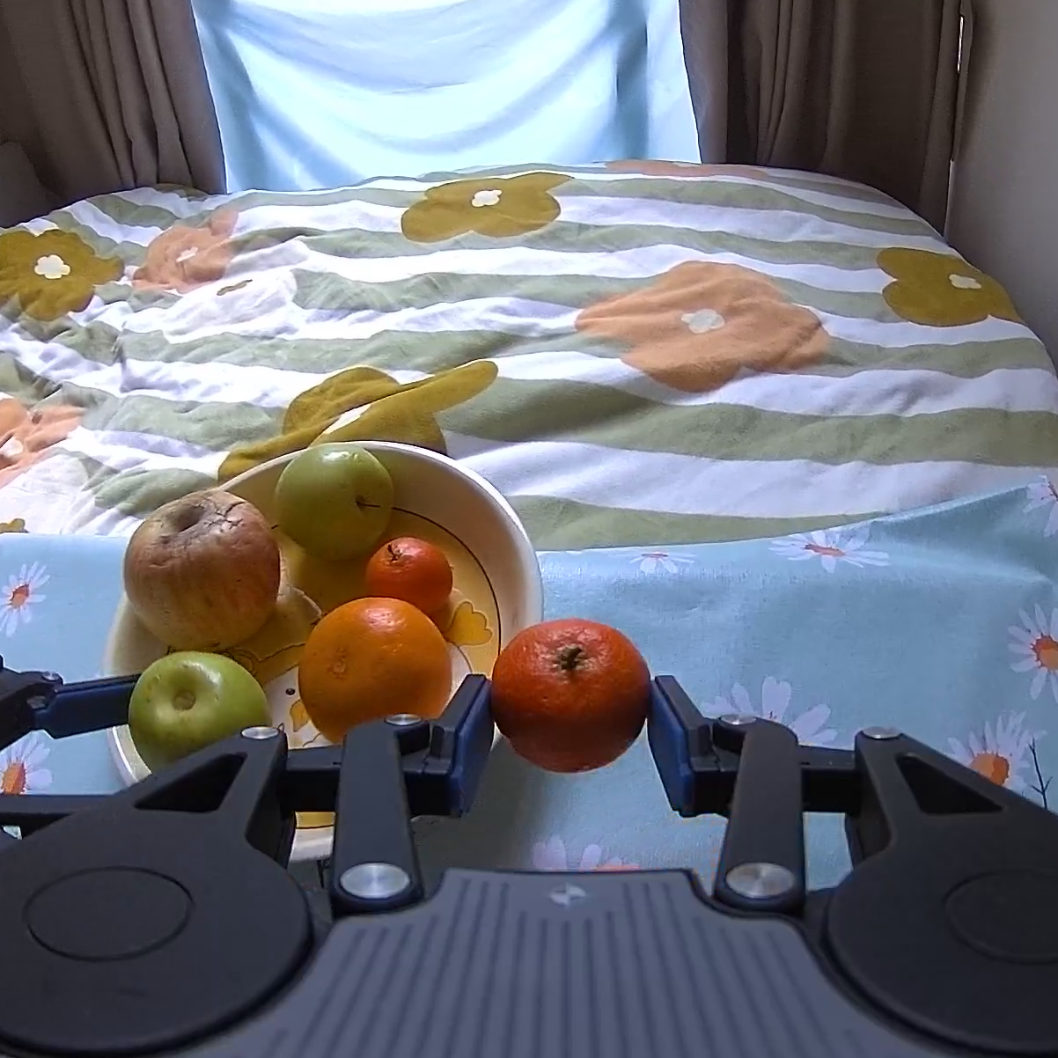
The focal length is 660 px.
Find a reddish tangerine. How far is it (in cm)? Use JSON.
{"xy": [569, 694], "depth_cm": 12.9}
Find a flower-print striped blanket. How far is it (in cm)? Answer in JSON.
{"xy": [556, 346], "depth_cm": 71.3}
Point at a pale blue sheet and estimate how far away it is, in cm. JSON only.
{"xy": [442, 82], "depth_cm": 118.9}
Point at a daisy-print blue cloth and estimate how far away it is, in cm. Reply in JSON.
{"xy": [908, 610], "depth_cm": 27.2}
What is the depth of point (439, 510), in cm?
30.5
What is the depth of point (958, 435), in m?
0.558
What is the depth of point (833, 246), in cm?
85.4
